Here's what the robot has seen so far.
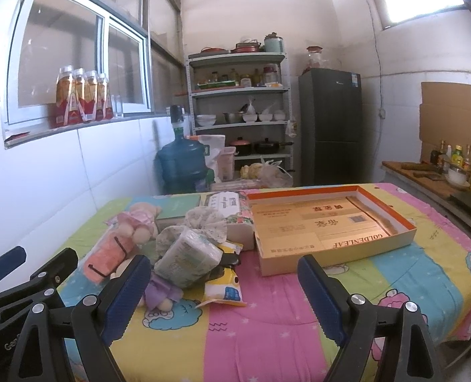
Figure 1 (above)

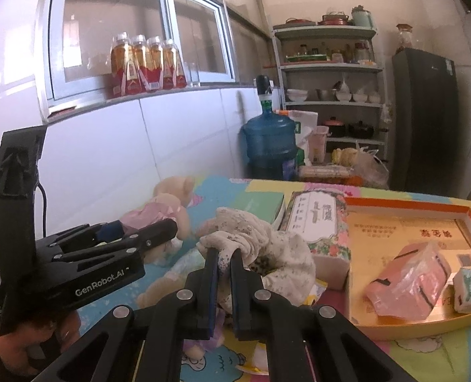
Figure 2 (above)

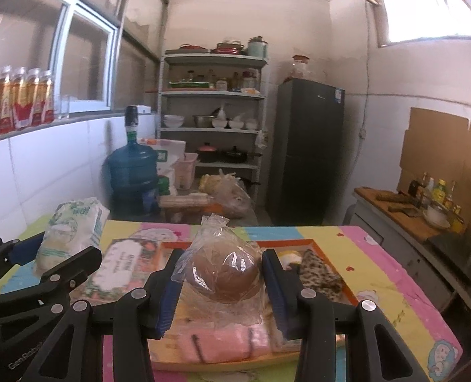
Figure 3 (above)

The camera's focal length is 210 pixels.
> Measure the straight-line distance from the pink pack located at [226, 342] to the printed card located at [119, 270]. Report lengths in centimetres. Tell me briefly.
Looks like 16.6 cm.
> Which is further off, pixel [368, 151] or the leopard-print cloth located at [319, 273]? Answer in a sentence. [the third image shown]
Pixel [368, 151] is more distant.
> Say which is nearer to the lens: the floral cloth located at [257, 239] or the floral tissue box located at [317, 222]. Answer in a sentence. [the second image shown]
That would be the floral cloth.
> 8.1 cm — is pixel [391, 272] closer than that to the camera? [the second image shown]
No
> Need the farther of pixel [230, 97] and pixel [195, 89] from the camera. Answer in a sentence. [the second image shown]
I'd go with pixel [230, 97].
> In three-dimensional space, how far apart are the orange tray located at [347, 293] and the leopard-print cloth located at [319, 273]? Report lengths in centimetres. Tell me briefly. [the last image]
6.8 cm or so.
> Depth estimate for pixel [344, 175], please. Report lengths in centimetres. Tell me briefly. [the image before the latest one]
Roughly 87.3 cm from the viewpoint.
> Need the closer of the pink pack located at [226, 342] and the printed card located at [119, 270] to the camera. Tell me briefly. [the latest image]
Looks like the pink pack.
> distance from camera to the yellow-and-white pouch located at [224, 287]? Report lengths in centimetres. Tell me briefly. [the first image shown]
22.1 cm from the camera.
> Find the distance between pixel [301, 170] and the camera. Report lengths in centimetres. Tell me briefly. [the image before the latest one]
Looks like 95.7 cm.
